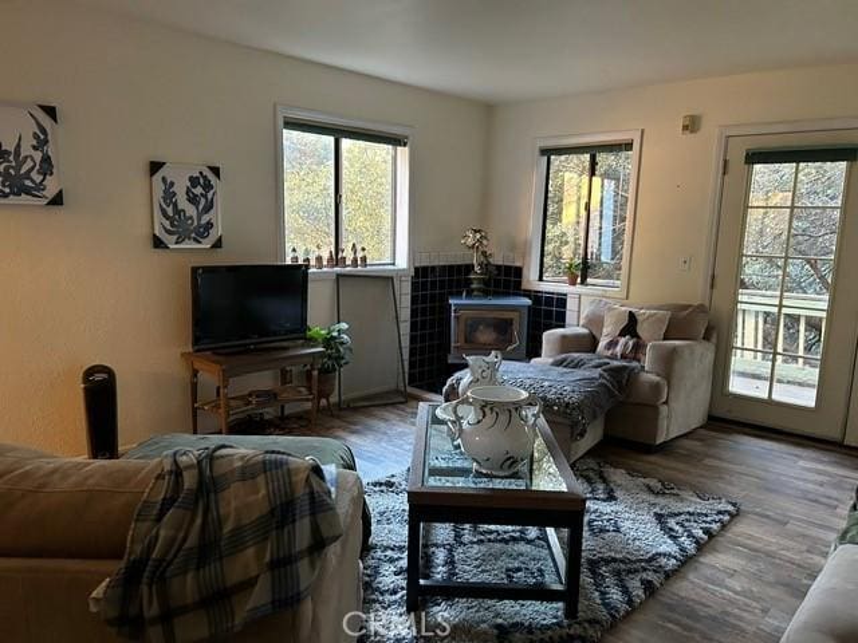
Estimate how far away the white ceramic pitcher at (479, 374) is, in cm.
256.2
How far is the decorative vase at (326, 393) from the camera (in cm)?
421.1
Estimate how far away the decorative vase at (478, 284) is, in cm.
531.6
